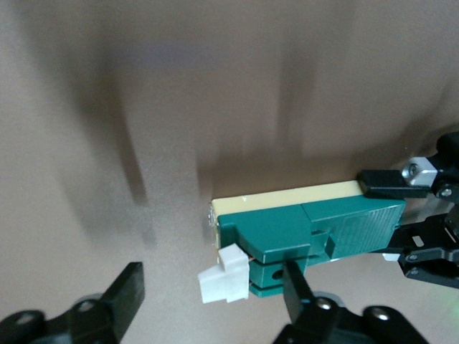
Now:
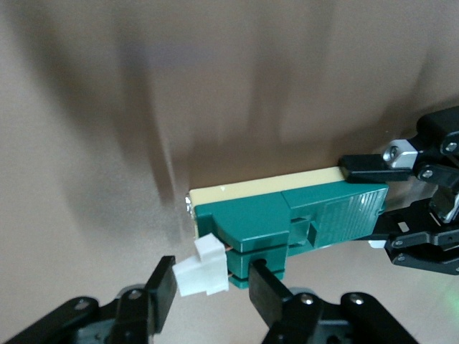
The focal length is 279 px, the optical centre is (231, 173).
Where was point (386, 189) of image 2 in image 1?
[403, 205]
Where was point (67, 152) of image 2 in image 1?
[100, 161]
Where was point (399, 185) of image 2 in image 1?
[415, 200]
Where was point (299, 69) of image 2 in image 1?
[325, 87]
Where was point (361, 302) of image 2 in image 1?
[386, 317]
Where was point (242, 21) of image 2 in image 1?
[274, 42]
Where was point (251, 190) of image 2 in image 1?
[272, 202]
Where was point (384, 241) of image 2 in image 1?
[398, 255]
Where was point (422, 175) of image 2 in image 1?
[441, 193]
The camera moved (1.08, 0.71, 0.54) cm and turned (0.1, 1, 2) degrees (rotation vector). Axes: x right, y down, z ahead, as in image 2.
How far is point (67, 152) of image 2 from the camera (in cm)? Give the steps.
In image 1: (100, 161)
Lens distortion: small
Corrected for the turn = (100, 161) rotated by (-0.1, -1, -2) degrees = (94, 166)
Disparity in x = 94 − 67 = 27 px
Pixels from centre = 94 − 231 = -137 px
Depth = (focal length × move right − pixels from centre × move ahead) ÷ disparity = (279 × 1.08 − (-137) × 0.54) ÷ 27 = (301.32 − (-73.98)) ÷ 27 = 375.3 ÷ 27 = 13.9 cm
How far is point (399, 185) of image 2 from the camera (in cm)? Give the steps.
In image 1: (415, 200)
Lens distortion: small
Corrected for the turn = (415, 200) rotated by (-0.1, -1, -2) degrees = (409, 194)
Disparity in x = 409 − 399 = 10 px
Pixels from centre = 409 − 231 = 178 px
Depth = (focal length × move right − pixels from centre × move ahead) ÷ disparity = (279 × 1.08 − 178 × 0.54) ÷ 10 = (301.32 − 96.12) ÷ 10 = 205.2 ÷ 10 = 20.5 cm
